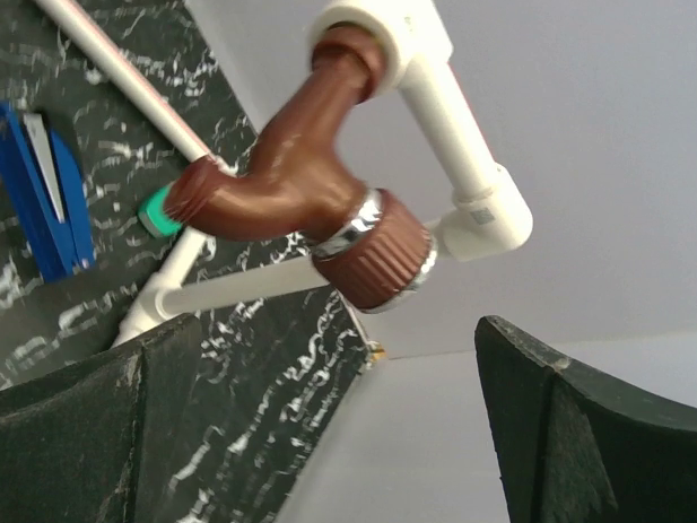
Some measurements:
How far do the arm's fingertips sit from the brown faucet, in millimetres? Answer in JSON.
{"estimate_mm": 44}

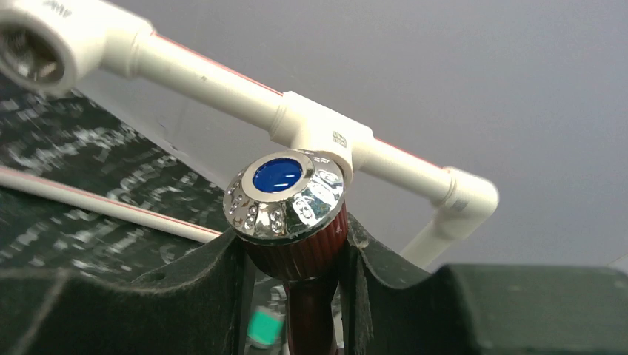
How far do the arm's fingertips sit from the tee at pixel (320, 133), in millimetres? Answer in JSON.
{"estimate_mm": 56}

